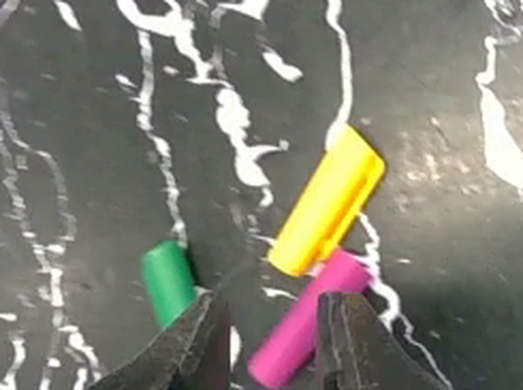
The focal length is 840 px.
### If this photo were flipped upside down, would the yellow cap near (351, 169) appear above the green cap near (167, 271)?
No.

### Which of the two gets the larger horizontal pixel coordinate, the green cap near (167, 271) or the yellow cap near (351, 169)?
The yellow cap.

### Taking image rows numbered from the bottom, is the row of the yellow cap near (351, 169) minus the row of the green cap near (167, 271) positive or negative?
Positive.

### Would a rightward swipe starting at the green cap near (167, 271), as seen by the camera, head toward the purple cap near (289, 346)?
Yes.

